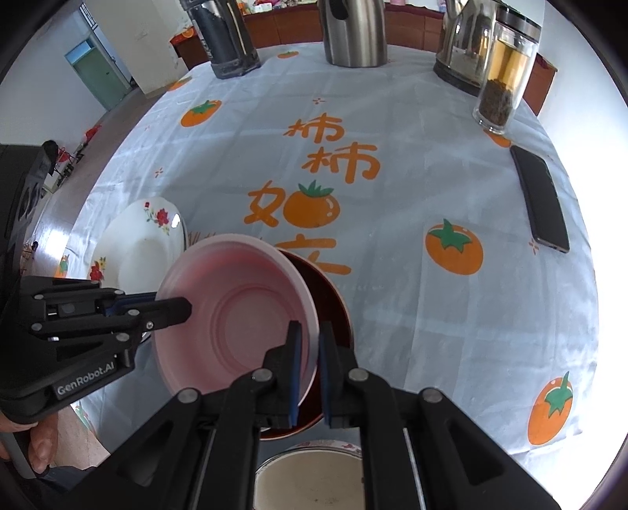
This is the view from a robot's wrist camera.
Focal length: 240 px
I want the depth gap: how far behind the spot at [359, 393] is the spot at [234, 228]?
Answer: 6.8 in
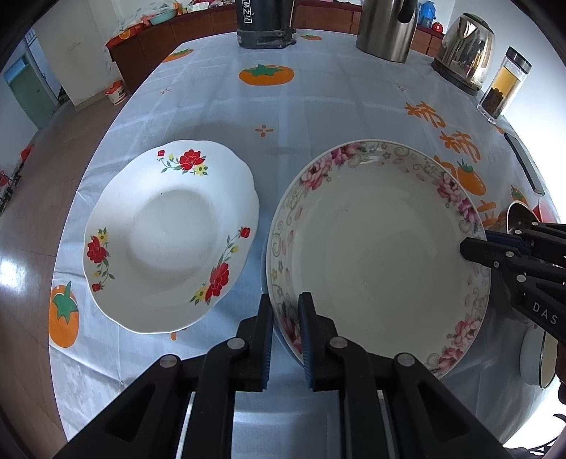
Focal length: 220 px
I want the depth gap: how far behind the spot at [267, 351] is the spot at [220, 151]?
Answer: 4.5 in
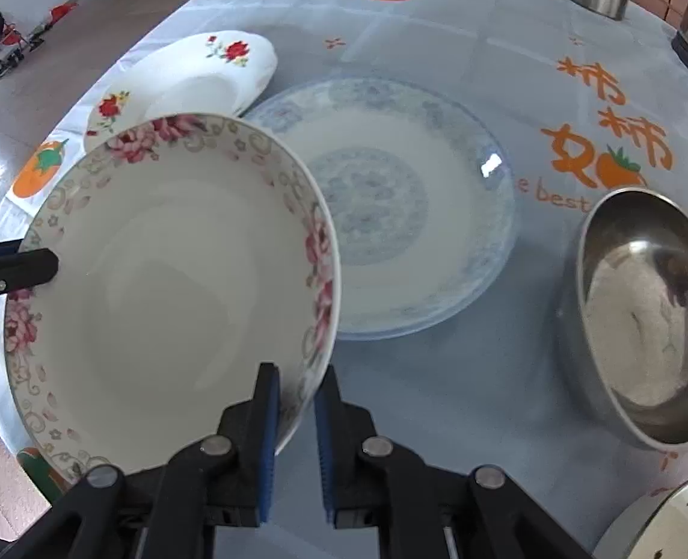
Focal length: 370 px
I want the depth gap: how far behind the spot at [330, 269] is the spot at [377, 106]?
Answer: 4.4 in
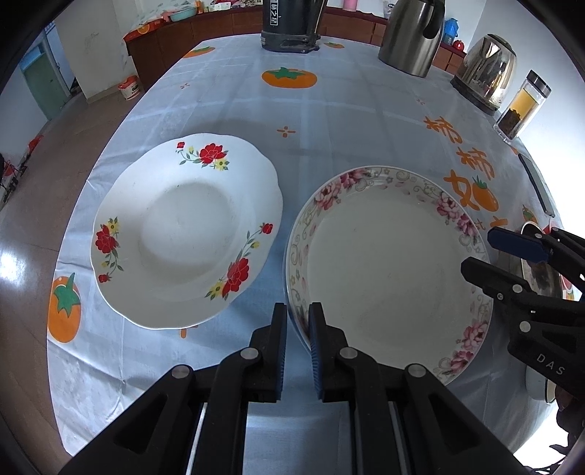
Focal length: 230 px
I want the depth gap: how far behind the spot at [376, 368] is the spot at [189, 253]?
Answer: 4.1 in
